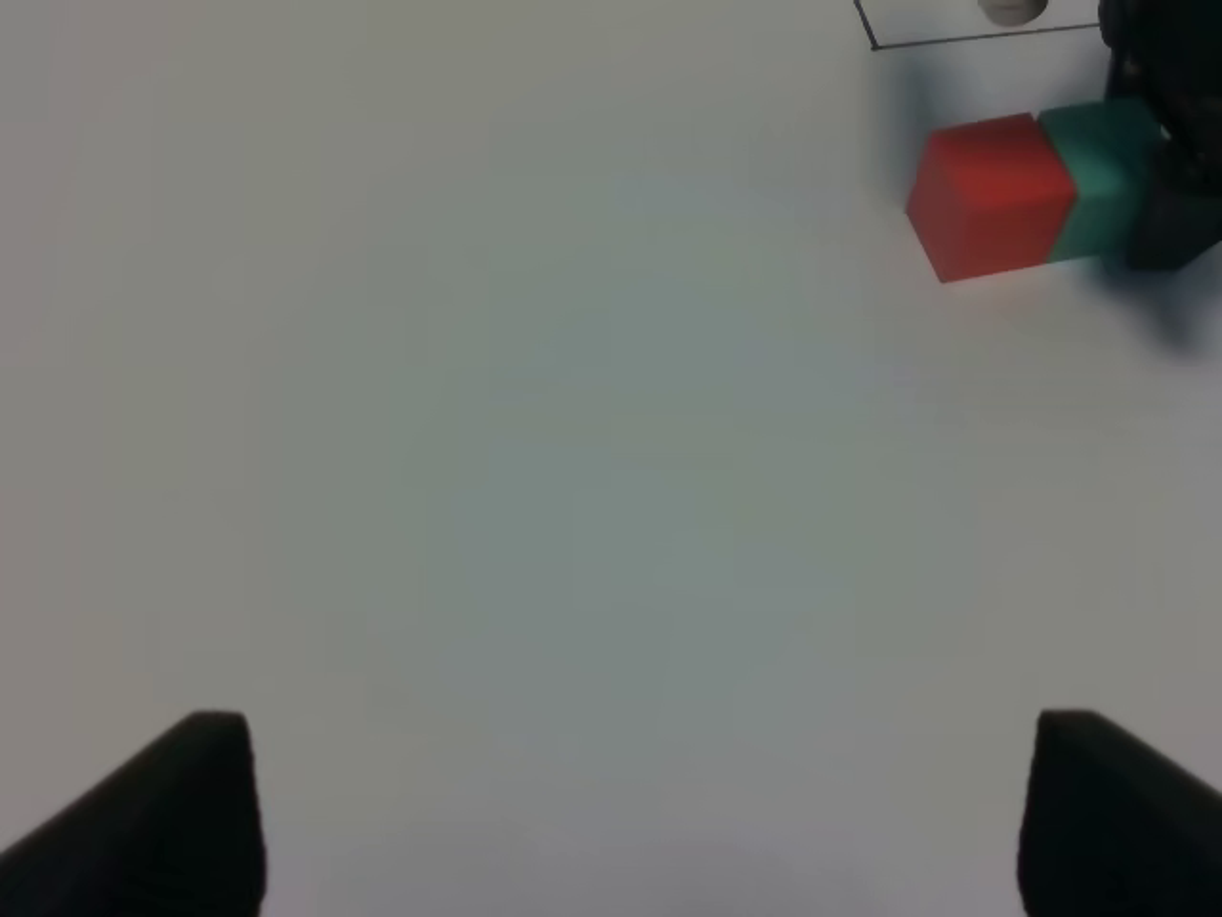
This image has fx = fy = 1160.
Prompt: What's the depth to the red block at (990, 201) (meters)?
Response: 0.390 meters.

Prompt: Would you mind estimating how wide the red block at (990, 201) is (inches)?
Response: 2.3 inches.

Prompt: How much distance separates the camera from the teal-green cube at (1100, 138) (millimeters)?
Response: 396 millimeters.

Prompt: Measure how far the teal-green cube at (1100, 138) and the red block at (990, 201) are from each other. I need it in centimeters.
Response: 4.5 centimeters.

